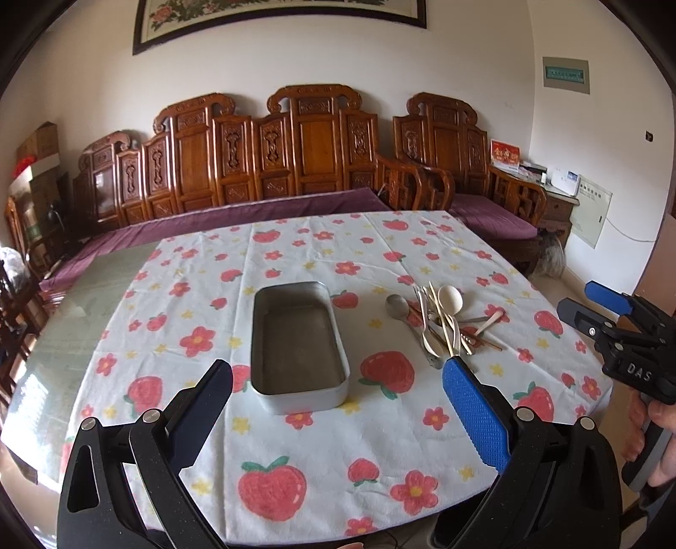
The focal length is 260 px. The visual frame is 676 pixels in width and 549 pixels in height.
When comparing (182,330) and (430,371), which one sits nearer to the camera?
(430,371)

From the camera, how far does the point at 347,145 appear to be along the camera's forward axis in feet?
4.233

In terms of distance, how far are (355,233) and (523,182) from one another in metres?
1.183

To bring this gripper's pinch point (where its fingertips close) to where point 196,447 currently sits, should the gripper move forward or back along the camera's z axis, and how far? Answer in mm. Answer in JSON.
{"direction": "back", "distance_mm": 60}

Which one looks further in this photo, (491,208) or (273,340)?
(491,208)

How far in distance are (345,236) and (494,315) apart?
42.7cm

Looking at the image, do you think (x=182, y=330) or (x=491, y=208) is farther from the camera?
(x=491, y=208)

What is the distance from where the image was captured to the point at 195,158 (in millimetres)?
1167

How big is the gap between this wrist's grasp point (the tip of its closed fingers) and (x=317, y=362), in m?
0.253

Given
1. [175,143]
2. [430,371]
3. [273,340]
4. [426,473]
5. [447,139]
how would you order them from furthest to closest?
[447,139]
[175,143]
[273,340]
[430,371]
[426,473]

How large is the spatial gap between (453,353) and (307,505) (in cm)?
30.1

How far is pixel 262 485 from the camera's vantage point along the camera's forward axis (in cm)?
22.3

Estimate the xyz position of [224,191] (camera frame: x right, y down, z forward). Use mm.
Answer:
(-631, -533, 1278)

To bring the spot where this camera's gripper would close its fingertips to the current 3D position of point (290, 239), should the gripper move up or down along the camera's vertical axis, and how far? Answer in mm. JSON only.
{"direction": "up", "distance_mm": 164}

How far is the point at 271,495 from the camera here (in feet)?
0.702

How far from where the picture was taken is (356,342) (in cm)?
40.4

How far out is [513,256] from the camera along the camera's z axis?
1.102m

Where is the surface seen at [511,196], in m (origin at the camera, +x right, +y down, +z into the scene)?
(1.054, -0.553, 1.254)

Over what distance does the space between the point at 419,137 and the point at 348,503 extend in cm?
166.0

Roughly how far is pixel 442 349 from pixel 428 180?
0.918 meters

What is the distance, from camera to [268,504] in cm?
20.5

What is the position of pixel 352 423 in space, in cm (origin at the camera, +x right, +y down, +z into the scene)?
(1.8, 17.1, 29.4)

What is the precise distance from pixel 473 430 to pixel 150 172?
5.674 feet

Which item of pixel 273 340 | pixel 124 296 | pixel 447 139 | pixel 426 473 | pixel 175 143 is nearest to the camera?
pixel 426 473

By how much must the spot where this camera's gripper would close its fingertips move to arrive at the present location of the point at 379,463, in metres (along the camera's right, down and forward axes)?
(0.049, 0.169, 0.119)

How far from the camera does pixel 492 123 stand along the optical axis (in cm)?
133.0

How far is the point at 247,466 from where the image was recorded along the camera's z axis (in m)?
0.241
